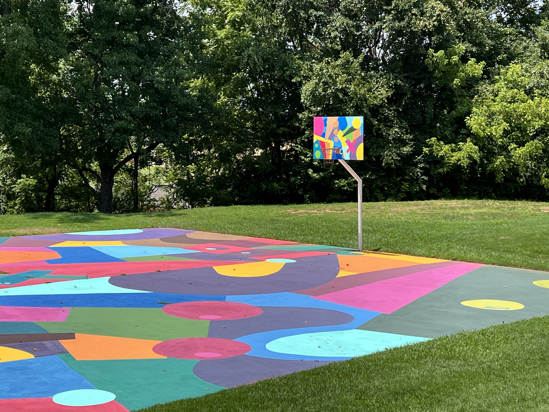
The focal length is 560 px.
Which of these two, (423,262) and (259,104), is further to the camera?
(259,104)

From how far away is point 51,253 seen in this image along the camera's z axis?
13078 millimetres

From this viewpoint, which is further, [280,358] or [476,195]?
[476,195]

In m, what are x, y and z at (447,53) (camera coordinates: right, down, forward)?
(8.81, -7.80, 28.45)

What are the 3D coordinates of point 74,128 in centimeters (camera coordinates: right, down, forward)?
(-951, -371, 2653)

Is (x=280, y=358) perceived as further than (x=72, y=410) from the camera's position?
Yes

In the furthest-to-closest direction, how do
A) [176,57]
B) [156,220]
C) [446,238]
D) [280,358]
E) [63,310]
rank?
[176,57], [156,220], [446,238], [63,310], [280,358]

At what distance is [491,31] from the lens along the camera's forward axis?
1217 inches

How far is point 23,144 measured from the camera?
2344 cm

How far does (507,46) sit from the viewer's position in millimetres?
31219

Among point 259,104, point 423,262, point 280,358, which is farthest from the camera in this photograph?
point 259,104

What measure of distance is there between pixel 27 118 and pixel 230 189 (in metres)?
12.3

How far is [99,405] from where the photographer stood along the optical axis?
168 inches

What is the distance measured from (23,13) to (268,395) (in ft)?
77.8

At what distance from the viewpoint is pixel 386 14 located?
2772cm

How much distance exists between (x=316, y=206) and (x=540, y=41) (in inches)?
643

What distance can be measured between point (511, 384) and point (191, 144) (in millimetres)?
27224

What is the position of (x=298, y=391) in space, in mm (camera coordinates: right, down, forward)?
(198, 1504, 4520)

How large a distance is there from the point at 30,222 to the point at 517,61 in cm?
2548

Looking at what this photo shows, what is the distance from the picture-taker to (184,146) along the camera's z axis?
2711 cm

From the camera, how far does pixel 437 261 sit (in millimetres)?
12453

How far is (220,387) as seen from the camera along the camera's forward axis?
186 inches

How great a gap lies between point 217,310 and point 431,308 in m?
3.02
